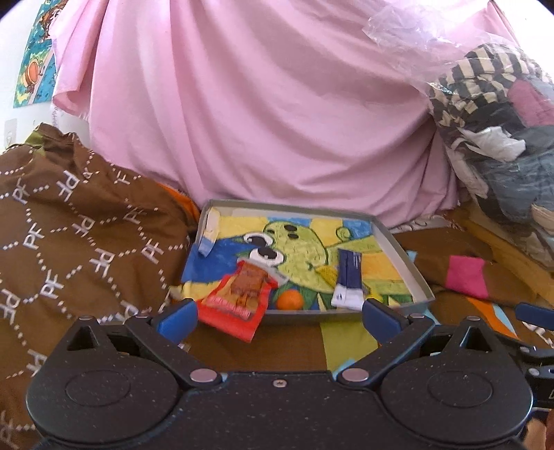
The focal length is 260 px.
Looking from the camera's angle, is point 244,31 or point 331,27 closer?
point 244,31

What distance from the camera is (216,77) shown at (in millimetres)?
405

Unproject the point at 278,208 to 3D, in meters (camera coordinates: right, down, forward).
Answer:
(-0.002, -0.058, 0.499)

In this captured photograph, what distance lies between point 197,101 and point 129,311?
0.372 metres

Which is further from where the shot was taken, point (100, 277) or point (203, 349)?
point (203, 349)

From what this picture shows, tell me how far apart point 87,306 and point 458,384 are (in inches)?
11.71

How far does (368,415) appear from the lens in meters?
0.046

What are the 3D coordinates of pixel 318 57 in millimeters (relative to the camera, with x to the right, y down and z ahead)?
(77, -358, 421)

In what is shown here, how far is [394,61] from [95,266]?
1.990ft

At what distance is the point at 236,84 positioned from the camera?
0.418m

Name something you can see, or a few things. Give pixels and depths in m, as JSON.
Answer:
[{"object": "long dark blue wrapped bar", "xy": [348, 277], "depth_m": 0.363}, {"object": "large pink sheet", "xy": [260, 104], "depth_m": 0.437}, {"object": "small orange ball-shaped sweet", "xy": [290, 299], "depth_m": 0.304}, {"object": "shallow grey cardboard tray", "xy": [399, 251], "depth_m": 0.447}, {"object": "brown blanket", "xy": [69, 242], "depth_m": 0.238}, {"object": "red snack packet", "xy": [239, 298], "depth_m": 0.294}]

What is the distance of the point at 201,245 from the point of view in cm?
37.5

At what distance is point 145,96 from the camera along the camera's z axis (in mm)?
372

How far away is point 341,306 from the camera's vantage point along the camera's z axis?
12.28 inches

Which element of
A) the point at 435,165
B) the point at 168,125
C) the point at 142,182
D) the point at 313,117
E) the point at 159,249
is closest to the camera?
the point at 159,249

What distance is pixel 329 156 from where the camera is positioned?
488mm

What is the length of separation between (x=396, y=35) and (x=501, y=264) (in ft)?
1.746

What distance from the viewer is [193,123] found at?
1.391ft
